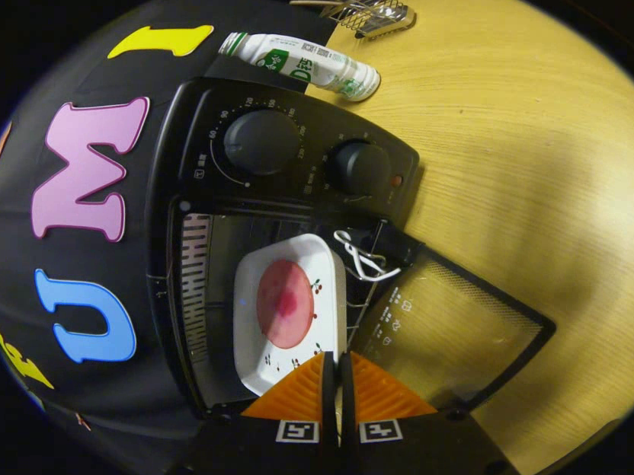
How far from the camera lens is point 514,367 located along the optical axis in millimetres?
110

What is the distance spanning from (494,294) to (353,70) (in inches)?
11.50

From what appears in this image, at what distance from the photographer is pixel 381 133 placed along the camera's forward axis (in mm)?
148

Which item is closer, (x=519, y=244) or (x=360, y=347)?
(x=519, y=244)

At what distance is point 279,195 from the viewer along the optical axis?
13.1cm

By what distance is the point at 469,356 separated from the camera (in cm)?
14.3

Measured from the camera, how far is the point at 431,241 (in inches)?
7.46

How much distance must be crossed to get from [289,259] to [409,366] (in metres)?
0.156

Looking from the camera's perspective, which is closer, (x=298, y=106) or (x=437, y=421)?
(x=437, y=421)

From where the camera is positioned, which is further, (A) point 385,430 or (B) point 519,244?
(B) point 519,244

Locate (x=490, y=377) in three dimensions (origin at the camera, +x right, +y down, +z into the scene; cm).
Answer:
(12.7, 11.9, 12.4)

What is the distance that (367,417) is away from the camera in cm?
6.8

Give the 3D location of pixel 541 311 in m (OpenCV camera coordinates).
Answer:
(0.144, 0.053, 0.105)

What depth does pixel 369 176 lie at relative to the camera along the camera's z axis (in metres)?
0.139

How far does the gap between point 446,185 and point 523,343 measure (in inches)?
5.99

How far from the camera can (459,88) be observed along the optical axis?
0.160m

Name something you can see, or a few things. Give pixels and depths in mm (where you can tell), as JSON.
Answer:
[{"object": "wooden table", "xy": [533, 160], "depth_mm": 115}, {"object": "white square plate", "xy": [254, 336], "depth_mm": 217}, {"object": "black toaster oven", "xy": [296, 152], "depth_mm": 114}, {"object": "white looped cord", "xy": [361, 259]}, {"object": "small wire rack", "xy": [372, 11]}, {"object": "white bottle", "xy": [300, 64]}]

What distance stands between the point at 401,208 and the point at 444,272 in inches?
2.66
